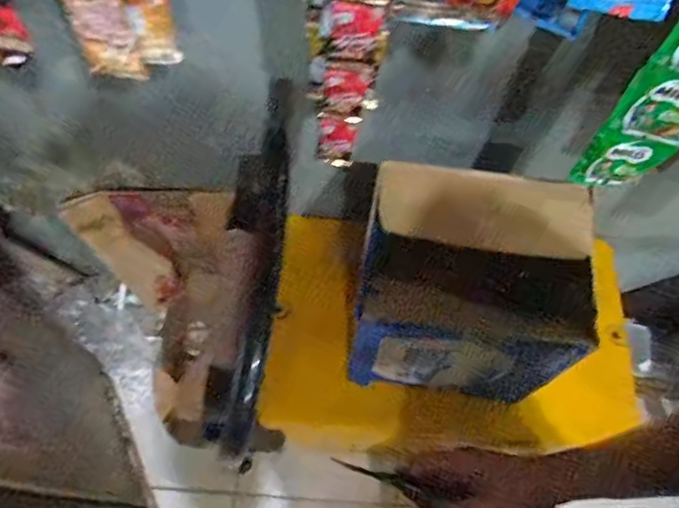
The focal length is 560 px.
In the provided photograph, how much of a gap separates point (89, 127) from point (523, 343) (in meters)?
0.816

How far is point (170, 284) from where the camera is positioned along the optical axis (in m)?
1.393

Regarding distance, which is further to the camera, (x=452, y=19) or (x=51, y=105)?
(x=51, y=105)

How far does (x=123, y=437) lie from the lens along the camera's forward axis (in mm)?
1351

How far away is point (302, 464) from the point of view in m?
1.417

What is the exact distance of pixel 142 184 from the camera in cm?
112.8

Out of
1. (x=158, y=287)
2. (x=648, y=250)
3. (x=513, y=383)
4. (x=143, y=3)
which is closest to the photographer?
(x=143, y=3)

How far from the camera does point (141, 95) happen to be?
918mm

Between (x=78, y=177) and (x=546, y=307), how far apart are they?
94.8 centimetres

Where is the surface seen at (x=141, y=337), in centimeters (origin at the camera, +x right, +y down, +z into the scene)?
(-53.2, 22.4, 150.2)

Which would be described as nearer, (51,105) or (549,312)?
(549,312)

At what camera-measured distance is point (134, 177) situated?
1115 mm

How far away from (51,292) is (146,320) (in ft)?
0.927

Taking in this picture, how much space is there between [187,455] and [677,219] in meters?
1.255

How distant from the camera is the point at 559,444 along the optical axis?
1076 mm

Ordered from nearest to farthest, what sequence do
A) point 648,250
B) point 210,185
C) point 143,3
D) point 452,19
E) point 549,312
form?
point 452,19 → point 143,3 → point 549,312 → point 210,185 → point 648,250

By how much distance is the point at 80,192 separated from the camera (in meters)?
1.137

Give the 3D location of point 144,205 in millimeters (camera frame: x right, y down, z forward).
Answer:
(-413, -102, 1181)

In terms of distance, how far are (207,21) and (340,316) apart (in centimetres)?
65.2

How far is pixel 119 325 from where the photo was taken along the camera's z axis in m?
1.467

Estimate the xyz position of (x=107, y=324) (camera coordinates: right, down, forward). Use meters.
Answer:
(-0.600, 0.183, 1.442)

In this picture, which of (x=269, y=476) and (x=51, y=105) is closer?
(x=51, y=105)

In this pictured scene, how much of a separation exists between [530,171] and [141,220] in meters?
0.809
